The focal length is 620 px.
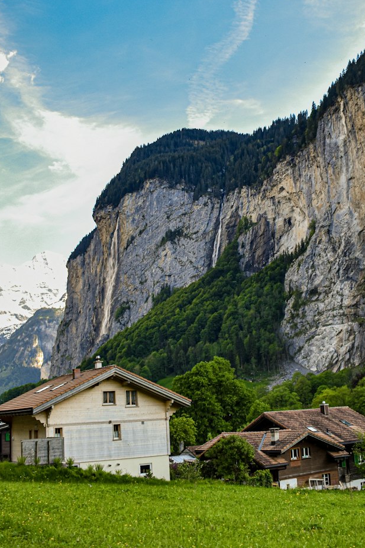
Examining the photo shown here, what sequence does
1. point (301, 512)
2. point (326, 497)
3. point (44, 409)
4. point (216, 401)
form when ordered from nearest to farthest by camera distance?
point (301, 512) < point (326, 497) < point (44, 409) < point (216, 401)

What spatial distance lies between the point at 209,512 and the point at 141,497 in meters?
3.68

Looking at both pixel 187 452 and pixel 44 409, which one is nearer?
pixel 44 409

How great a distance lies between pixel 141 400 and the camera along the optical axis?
1309 inches

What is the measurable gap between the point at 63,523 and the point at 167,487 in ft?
37.2

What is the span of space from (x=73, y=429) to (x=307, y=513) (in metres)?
15.4

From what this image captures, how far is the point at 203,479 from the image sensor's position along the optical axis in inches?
1232

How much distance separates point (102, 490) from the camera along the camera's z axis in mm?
21471

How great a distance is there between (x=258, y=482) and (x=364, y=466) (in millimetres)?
11241

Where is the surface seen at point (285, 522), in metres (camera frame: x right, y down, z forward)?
(2.69, 6.47, 16.34)

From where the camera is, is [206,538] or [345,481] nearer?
[206,538]

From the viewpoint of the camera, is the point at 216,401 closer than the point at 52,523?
No

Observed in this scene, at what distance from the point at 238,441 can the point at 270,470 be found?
7.75 m

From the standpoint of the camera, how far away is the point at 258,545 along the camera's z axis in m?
13.0

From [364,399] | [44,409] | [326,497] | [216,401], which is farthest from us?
[364,399]

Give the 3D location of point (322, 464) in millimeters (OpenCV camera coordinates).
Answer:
(9900, 13406, 43840)

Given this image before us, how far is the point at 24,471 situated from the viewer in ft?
82.4

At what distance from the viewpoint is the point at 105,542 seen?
41.4 feet

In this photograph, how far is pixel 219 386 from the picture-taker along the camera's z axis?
66.9 m

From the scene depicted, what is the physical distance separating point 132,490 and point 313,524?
27.0ft

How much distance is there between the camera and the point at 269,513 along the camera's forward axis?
18115 millimetres

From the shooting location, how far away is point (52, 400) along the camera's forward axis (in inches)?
1184

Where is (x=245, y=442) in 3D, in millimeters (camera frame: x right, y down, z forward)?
(3518, 9295, 34467)
